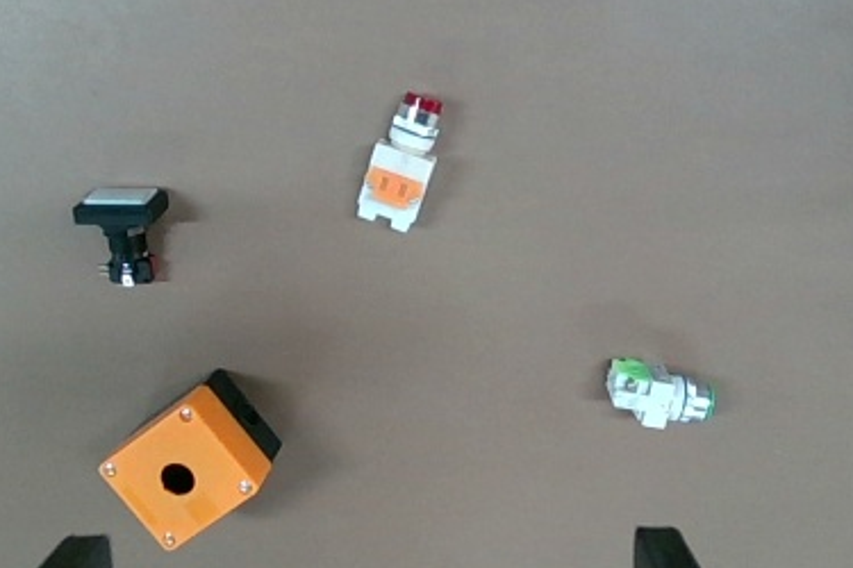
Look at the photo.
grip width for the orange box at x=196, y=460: 95 mm
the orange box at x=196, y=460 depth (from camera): 538 mm
